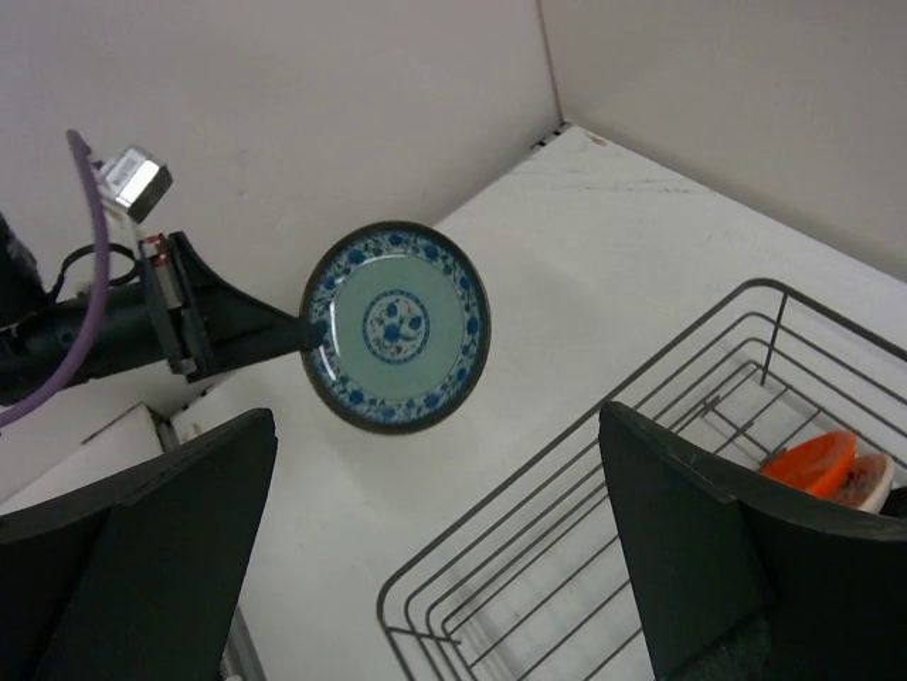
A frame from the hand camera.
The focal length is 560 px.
which is further from the gripper's fingertips, the blue-green patterned plate @ (394, 291) or the orange plate @ (814, 467)? give the object's name.
orange plate

If the goal is clearance from the rack @ (517, 595), is the correct sideways move for the gripper right or left?
left

If the camera-carrying gripper advances 10 cm, do the fingertips travel past the point even with the rack @ (517, 595)?
Yes

